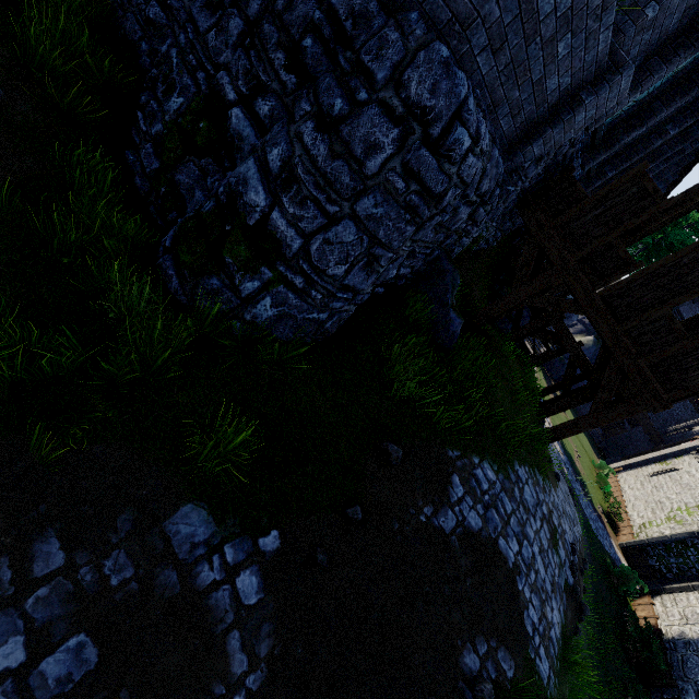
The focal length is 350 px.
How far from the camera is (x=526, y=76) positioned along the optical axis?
5.01m

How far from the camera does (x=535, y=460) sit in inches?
321

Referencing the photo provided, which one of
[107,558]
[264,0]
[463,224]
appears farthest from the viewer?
[463,224]

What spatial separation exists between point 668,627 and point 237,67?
94.6 feet

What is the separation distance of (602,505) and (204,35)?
35921 mm

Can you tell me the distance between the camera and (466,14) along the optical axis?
12.5 ft

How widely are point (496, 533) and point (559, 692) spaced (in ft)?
8.05

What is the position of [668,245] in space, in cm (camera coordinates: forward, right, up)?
(2438, 2228, 727)

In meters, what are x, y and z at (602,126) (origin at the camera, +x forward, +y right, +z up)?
(9.42, 6.82, 6.02)

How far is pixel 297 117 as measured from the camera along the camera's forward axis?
167 inches

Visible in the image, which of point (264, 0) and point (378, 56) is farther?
point (264, 0)

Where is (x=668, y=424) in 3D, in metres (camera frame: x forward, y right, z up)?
(44.12, 40.33, -9.45)

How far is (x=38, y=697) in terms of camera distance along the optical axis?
8.45ft

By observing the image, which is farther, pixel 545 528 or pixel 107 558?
pixel 545 528

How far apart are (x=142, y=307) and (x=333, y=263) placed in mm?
2355

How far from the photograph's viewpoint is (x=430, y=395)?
19.7 ft

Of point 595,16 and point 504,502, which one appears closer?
point 595,16

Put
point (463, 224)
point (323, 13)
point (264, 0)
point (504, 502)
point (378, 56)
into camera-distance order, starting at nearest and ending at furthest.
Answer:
point (378, 56)
point (323, 13)
point (264, 0)
point (504, 502)
point (463, 224)

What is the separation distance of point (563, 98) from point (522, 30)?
2.44m

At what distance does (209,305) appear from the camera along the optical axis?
4613 millimetres

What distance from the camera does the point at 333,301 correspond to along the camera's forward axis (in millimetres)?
4898

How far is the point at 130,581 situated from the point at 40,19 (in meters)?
8.12

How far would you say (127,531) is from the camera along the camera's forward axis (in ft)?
10.7
